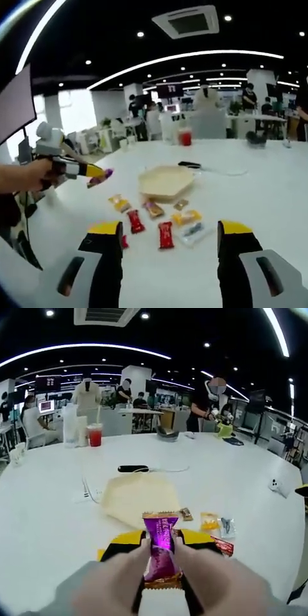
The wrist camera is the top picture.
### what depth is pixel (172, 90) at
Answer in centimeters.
~283.6cm

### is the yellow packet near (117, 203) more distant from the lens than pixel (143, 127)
no

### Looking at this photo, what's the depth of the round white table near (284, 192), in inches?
~10.9in

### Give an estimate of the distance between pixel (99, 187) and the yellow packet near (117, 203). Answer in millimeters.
~203mm

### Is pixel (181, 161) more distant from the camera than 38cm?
yes

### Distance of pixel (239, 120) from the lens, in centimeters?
~227.8cm

